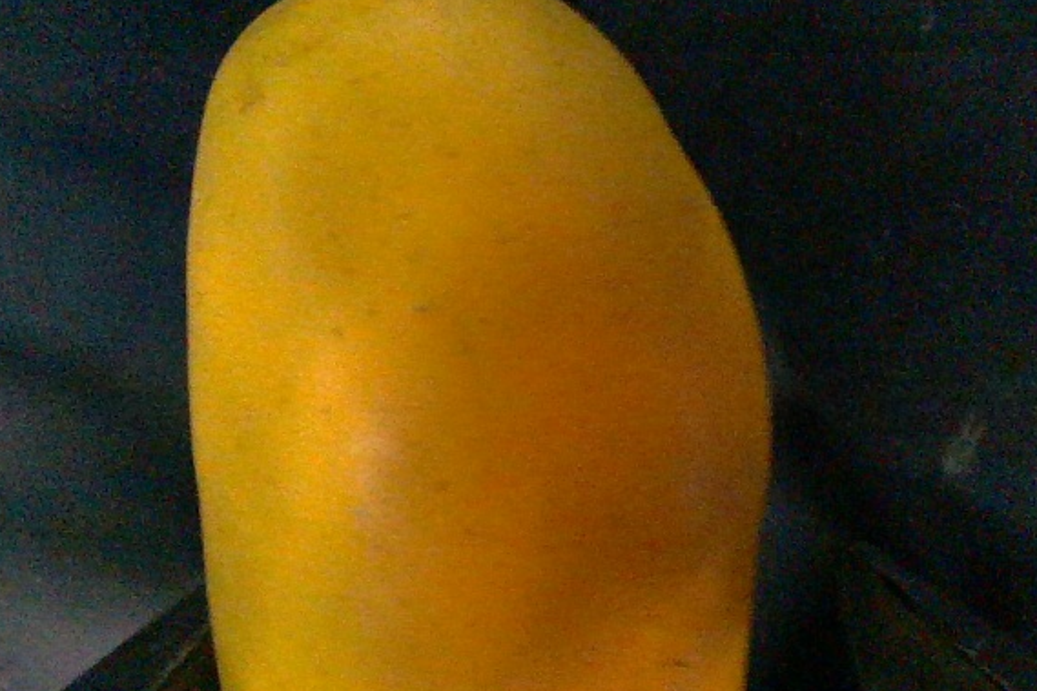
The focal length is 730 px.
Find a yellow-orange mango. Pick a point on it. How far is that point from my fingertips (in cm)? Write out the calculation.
Where the fingertips would meet: at (559, 565), depth ≈ 10.0 cm
Yellow-orange mango: at (474, 431), depth ≈ 5.9 cm
Ahead = object depth − fingertip depth = 5.9 − 10.0 = -4.1 cm
Right of the fingertips ≈ -1.0 cm
Down from the fingertips ≈ -2.0 cm
Straight-line distance = √(ahead² + right² + down²) = √((-4.1)² + (-1.0)² + (-2.0)²) = 4.7 cm
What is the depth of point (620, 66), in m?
0.069
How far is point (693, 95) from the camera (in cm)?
11.0
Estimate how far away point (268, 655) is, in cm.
6.5
